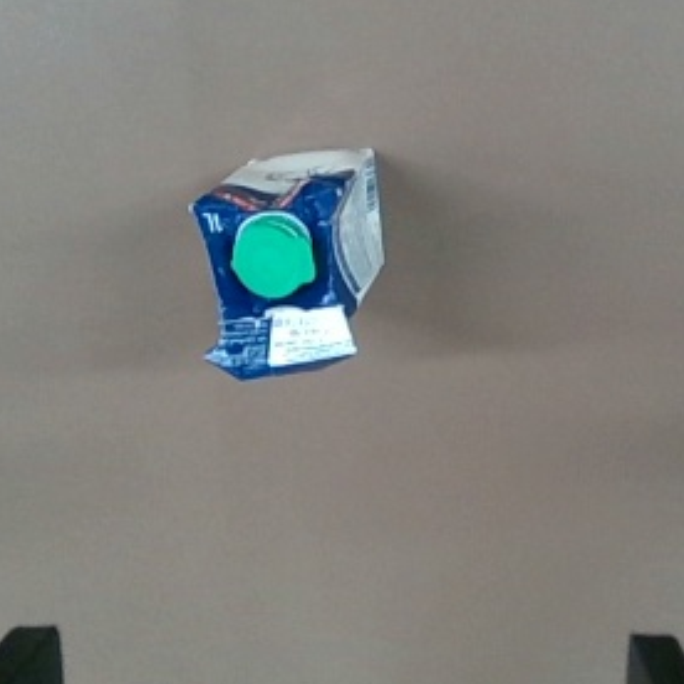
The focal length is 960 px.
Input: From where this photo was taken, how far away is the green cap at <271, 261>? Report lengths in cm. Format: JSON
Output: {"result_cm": 38.0}
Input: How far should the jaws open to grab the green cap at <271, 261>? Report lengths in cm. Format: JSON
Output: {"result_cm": 3.2}
